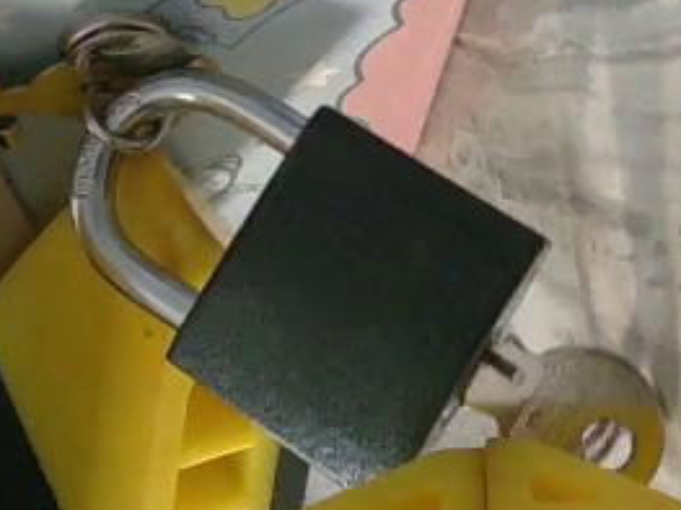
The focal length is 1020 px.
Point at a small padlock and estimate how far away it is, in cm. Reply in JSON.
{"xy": [356, 304], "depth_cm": 9.6}
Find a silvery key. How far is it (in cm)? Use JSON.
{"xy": [576, 402], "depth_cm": 9.9}
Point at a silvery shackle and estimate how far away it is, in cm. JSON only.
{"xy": [117, 174], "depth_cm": 11.3}
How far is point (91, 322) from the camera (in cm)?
12.2
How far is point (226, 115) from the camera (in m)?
0.106
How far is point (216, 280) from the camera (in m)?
0.099
